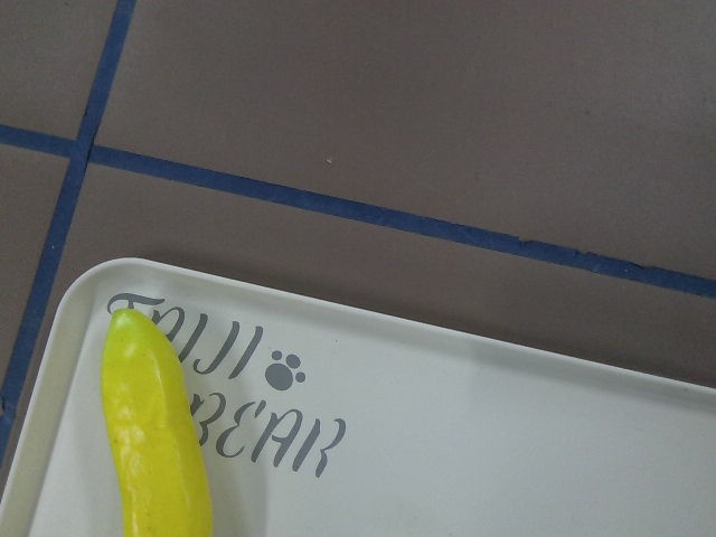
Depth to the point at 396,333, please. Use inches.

10.3 in.

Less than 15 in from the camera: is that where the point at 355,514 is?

Yep.

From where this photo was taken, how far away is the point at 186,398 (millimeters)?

243 mm.

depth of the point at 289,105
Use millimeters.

280 mm.

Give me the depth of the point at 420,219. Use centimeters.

27.4 cm.

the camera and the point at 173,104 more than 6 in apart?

Yep.

